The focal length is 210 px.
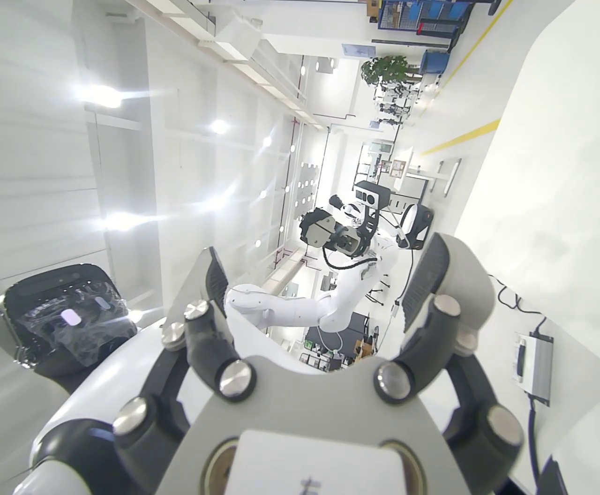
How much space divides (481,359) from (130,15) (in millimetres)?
6093

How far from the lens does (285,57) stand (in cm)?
573.0

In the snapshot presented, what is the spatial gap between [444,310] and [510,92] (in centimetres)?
277.7

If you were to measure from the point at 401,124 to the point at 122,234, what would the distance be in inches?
284.66

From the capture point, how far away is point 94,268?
0.481 meters

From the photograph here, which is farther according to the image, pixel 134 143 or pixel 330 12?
pixel 330 12

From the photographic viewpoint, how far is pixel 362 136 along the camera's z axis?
6738mm

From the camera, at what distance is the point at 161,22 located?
3447 millimetres

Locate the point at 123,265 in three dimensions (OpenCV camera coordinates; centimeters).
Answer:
(-357.8, 63.0, 386.0)

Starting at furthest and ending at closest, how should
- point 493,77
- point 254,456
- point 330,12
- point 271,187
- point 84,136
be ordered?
point 271,187 > point 330,12 > point 84,136 > point 493,77 > point 254,456

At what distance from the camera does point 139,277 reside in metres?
4.131

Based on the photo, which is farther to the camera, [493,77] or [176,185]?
[176,185]

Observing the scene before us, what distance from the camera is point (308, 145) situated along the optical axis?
7362 mm

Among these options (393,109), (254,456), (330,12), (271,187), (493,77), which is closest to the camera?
(254,456)

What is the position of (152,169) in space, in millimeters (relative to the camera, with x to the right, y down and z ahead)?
(-3097, -1148, 3902)

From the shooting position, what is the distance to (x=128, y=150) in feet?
11.814

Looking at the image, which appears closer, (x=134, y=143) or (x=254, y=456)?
(x=254, y=456)

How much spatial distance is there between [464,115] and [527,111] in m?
2.943

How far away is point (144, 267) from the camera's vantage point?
422.9cm

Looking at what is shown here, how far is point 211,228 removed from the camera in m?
5.167

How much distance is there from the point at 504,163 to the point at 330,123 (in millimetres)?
7289

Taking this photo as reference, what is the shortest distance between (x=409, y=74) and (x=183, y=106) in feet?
16.183

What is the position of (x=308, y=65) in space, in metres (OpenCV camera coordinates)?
(-0.296, -5.018, 6.328)
